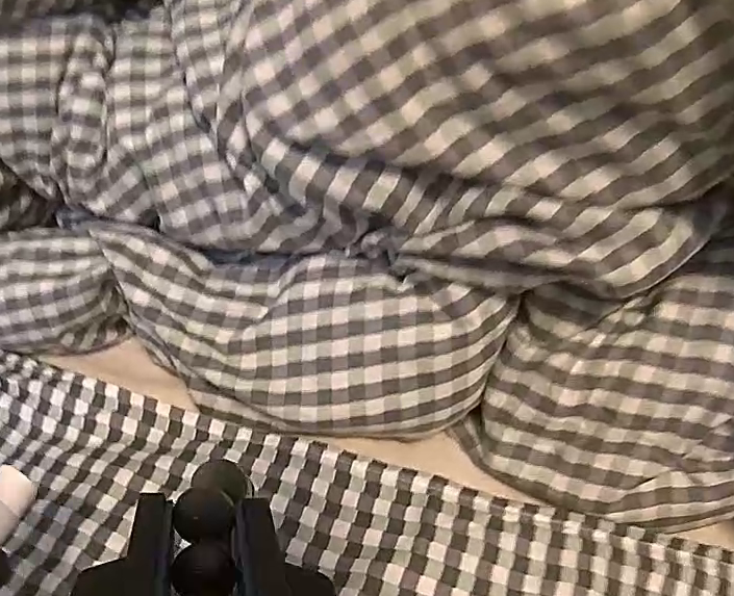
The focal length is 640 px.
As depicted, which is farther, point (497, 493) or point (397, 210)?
point (497, 493)

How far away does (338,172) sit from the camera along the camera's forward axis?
1.045ft

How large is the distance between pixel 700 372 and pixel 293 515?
240 millimetres

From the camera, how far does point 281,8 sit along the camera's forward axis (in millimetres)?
295

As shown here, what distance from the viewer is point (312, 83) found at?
0.30m

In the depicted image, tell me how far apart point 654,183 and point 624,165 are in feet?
0.06

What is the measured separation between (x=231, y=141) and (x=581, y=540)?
293mm

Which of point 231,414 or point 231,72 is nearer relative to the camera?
point 231,72

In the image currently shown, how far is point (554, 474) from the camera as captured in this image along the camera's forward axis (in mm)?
357

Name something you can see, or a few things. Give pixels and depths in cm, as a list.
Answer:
- crumpled checked duvet (307, 151): 31.9 cm

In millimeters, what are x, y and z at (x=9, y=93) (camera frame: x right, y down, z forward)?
(-231, -145, 370)

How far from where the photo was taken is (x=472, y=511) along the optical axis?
346 millimetres

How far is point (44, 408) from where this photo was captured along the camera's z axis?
1.261ft

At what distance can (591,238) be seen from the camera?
11.62 inches

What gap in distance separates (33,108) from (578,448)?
1.331 ft

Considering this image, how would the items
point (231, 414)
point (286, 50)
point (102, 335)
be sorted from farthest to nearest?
point (102, 335) > point (231, 414) > point (286, 50)

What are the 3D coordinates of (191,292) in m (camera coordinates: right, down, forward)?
(-0.109, -0.004, 0.392)

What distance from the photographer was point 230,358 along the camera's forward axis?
0.39 m
